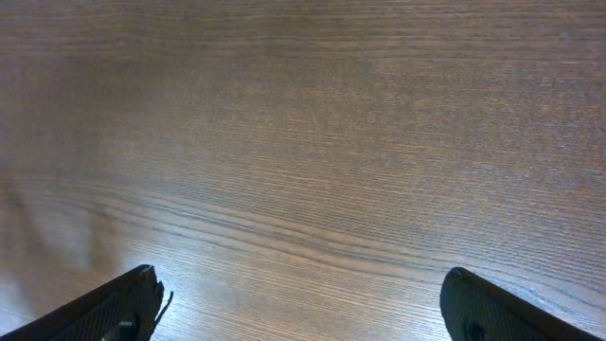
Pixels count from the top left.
Estimate depth: the point at [18, 76]. Measure in cm.

34.7 cm

Please give distance of the point at [252, 269] from the point at [587, 97]. Measure in cm.

28.0 cm

What distance is the point at [527, 57] from the camera at in cm?

21.1 cm

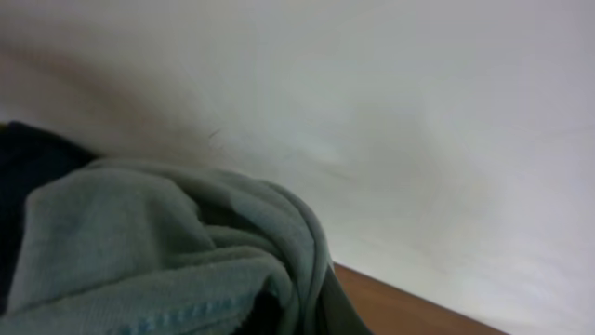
Estimate depth: the point at [365, 273]. Measure in cm.

43.7 cm

Please give distance of the point at [39, 64] from the point at [437, 137]. Measure in cm.

30.8 cm

What distance is the point at [60, 157] from the camera at in cm?

28.2 cm

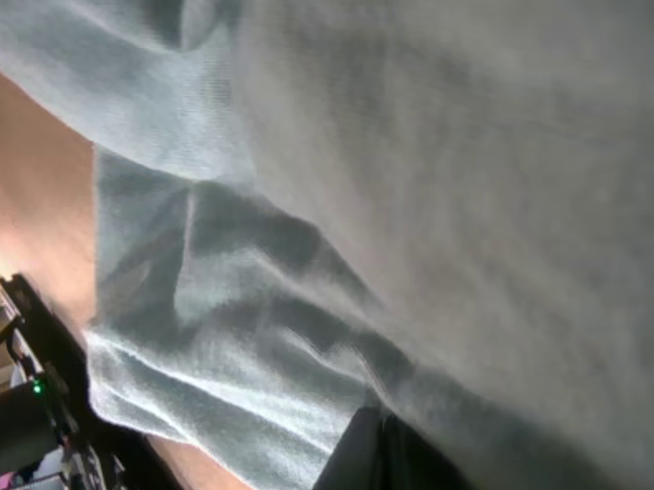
Estimate depth: the point at [143, 158]. Measure in cm.

12.1 cm

Please give distance of the point at [143, 158] from the point at [547, 348]. Measure in cm.

9.1 cm

What distance is the point at [580, 474] from the camera at in cm?

7.4 cm

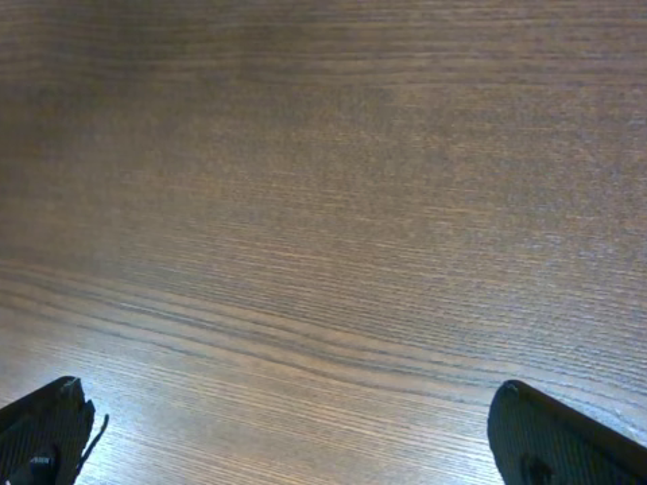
Estimate depth: the point at [382, 140]. Measure in cm.

24.6 cm

Please give distance of the point at [200, 251] from the point at [263, 99]. Measure in cm.

10.1 cm

What distance is the point at [263, 99] from the camera at in cm?

25.8 cm

